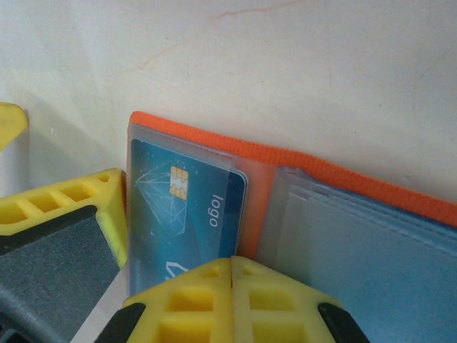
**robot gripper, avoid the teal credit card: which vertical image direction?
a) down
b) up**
a)

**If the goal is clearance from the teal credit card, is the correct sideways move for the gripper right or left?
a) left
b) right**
b)

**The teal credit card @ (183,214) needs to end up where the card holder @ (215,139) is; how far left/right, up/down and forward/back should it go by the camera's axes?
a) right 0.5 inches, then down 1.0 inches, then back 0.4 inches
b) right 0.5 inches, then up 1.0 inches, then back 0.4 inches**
b)

